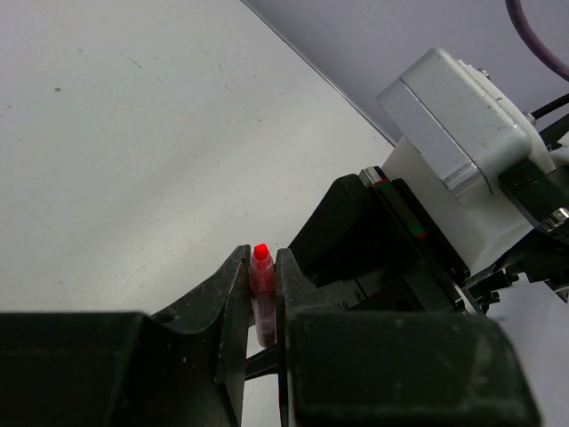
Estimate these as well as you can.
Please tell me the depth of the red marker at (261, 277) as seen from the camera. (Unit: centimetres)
12.9 cm

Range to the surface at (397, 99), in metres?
0.105 m

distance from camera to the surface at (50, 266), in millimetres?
343 mm

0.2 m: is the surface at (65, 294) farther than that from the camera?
yes

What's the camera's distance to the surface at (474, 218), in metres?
0.119 m

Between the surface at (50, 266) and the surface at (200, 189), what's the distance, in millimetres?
185 mm

